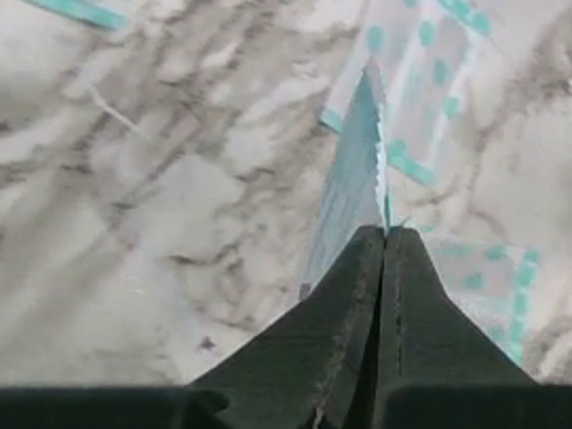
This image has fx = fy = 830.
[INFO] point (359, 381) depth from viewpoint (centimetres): 9
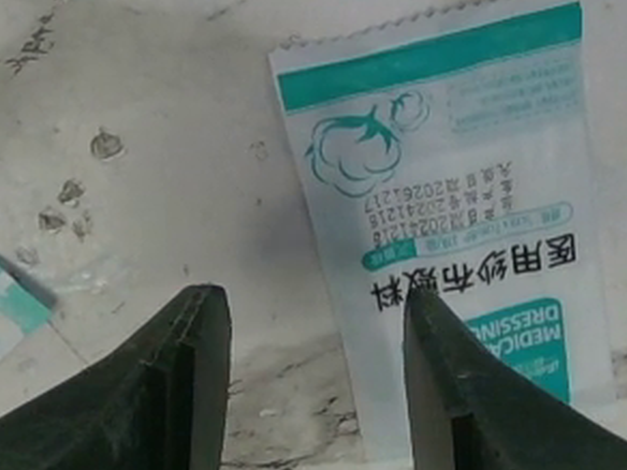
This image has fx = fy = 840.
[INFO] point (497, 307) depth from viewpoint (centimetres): 18
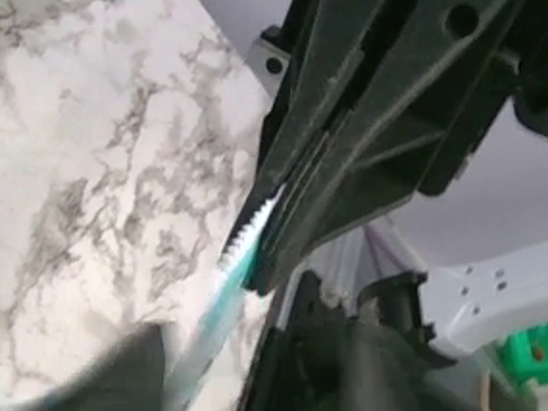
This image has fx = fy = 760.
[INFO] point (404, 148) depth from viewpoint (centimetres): 21
